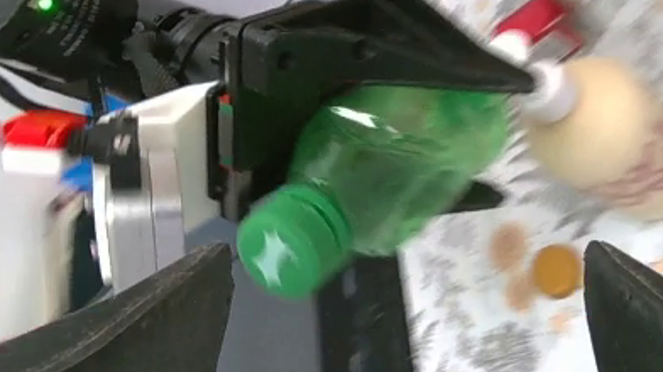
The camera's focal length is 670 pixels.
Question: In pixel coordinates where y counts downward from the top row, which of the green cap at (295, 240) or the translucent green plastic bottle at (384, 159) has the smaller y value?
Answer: the translucent green plastic bottle

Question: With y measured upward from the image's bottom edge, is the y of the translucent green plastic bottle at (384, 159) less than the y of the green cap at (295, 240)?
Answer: no

